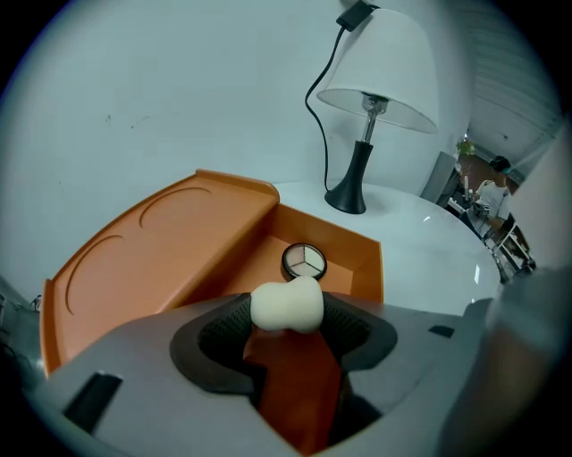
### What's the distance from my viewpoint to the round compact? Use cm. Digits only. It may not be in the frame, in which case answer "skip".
14.5

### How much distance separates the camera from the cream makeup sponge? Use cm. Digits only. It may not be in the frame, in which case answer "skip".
7.9

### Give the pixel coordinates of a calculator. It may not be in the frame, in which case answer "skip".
skip

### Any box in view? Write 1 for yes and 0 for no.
1

